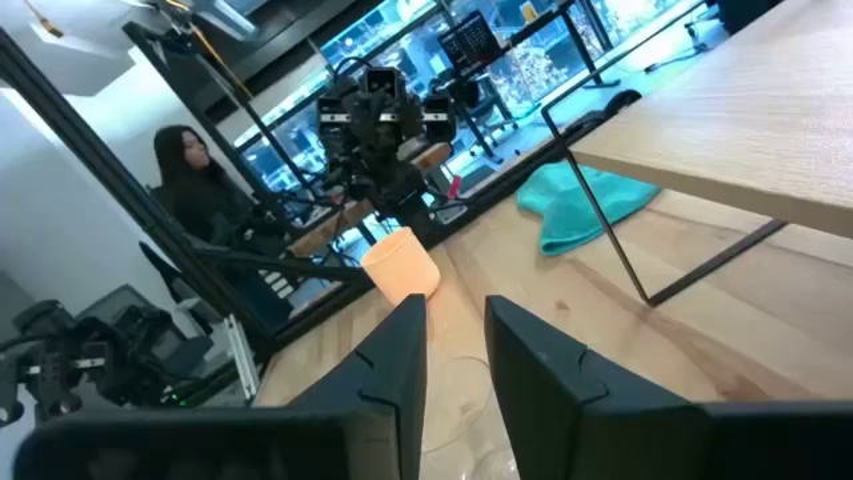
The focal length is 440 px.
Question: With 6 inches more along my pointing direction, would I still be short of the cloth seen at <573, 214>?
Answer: Yes.

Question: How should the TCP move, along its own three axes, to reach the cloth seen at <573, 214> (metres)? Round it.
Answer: Go 0.16 metres right, 0.10 metres down and 0.39 metres forward.

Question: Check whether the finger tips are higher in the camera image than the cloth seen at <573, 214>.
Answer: No.

